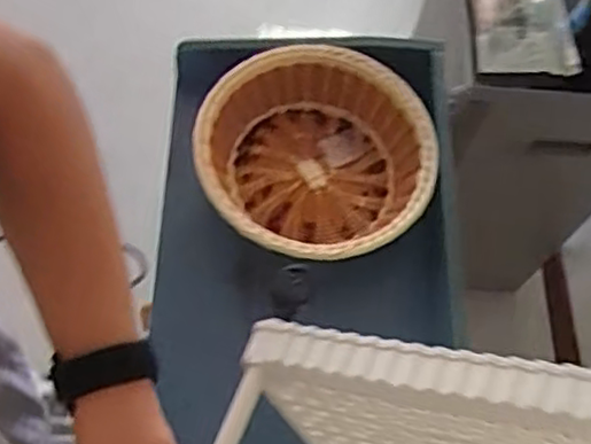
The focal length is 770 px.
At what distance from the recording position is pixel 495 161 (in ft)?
4.022

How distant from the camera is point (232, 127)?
826 mm

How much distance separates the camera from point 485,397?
0.442 metres

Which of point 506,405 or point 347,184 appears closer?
point 506,405

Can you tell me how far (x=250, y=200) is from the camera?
0.820m

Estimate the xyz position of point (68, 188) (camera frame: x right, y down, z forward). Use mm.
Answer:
(-128, -19, 432)

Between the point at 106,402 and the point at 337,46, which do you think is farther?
the point at 337,46

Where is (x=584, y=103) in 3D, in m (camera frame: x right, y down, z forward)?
(0.393, -0.161, 1.059)

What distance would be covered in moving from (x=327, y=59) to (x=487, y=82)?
1.002 ft

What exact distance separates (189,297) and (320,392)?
0.396 m

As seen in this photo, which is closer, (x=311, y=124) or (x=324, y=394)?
(x=324, y=394)

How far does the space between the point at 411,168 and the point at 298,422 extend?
0.334 meters

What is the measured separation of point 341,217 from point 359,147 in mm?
87

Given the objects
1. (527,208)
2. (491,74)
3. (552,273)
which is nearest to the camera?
(491,74)

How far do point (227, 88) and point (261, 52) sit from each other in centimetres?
5.1

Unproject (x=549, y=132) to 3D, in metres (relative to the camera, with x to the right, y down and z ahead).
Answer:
(0.368, -0.130, 1.132)

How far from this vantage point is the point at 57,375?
1.464 ft

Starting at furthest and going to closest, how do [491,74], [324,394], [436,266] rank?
[491,74] → [436,266] → [324,394]

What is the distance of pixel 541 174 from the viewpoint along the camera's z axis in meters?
1.249

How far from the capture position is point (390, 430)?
53.0 centimetres

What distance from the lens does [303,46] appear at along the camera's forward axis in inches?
32.33

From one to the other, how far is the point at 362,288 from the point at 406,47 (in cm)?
26.4

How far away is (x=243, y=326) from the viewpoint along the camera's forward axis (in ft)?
2.823
